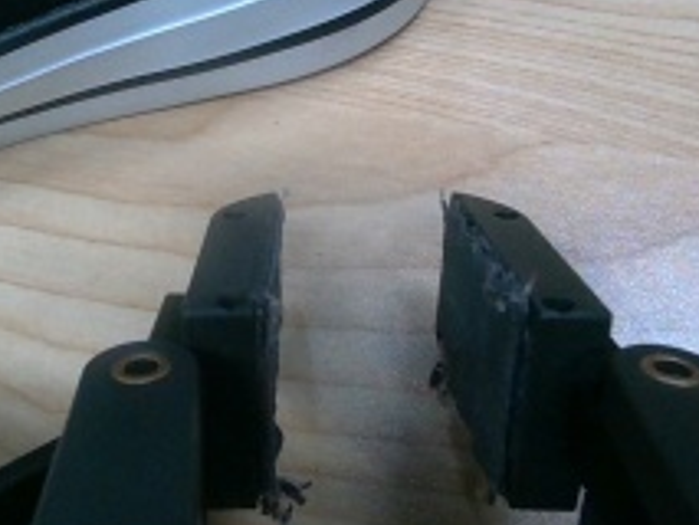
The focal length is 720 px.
The sneaker at <8, 60> is at a depth of 0.11 m.
Between the point at <362, 168> and the point at <536, 293>, the greater distance from the camera belongs to the point at <362, 168>.
The photo places the point at <638, 103> at a depth of 0.13 m.
